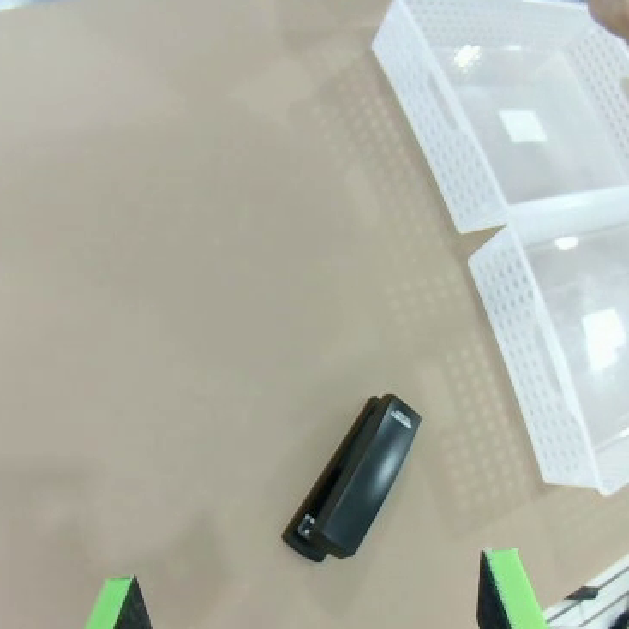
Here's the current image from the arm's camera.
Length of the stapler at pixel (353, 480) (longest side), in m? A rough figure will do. 0.12m
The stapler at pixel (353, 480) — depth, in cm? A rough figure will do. 38cm
